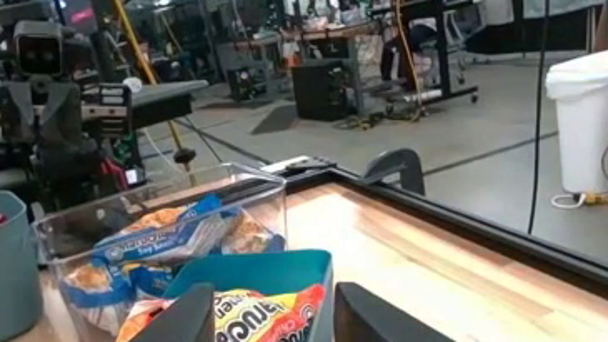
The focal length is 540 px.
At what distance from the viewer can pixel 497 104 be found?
14.616ft

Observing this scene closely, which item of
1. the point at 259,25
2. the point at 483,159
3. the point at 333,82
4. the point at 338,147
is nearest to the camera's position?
the point at 483,159

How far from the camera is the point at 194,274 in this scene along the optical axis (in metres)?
0.454

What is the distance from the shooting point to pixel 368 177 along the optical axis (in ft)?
2.383

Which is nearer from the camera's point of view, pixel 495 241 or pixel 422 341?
pixel 422 341

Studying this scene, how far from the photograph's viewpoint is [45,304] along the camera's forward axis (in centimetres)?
55.2

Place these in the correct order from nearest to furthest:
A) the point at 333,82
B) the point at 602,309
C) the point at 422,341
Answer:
1. the point at 422,341
2. the point at 602,309
3. the point at 333,82

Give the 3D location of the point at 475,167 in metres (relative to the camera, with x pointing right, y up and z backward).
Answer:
(0.928, 0.012, -3.126)

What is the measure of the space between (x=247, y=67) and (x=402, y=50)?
183.6 cm

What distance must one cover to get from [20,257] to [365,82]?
14.545ft

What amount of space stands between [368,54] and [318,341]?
461.3cm

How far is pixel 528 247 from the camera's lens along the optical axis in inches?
19.73

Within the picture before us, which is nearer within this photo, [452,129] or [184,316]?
[184,316]

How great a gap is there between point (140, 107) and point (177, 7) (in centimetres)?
477.7

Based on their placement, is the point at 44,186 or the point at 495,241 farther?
the point at 44,186

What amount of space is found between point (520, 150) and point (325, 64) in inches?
73.44

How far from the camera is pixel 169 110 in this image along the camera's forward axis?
1.130 metres

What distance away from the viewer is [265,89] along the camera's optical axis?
580.5 centimetres

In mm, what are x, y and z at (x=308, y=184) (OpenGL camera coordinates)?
(5, -20, -807)

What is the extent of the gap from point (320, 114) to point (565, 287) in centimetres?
441.9

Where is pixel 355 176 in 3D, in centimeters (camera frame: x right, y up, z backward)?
(6.9, -0.8, -77.0)

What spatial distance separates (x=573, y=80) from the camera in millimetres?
2411

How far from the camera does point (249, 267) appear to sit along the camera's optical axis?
0.454 metres
